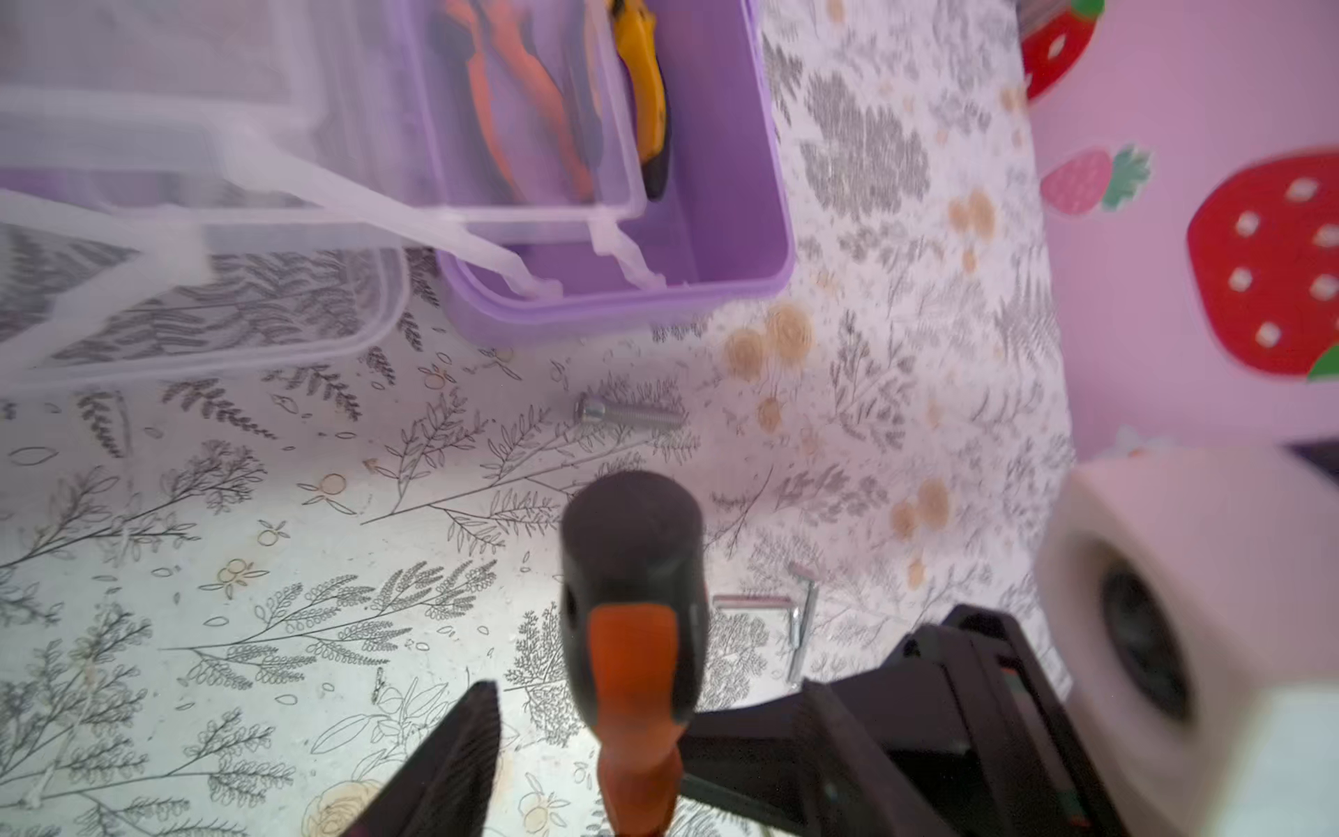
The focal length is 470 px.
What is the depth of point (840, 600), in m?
0.315
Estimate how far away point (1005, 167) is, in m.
0.461
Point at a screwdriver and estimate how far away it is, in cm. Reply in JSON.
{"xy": [634, 585], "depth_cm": 6.7}
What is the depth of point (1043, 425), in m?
0.456
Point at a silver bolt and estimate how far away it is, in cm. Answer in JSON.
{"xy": [597, 411], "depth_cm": 23.7}
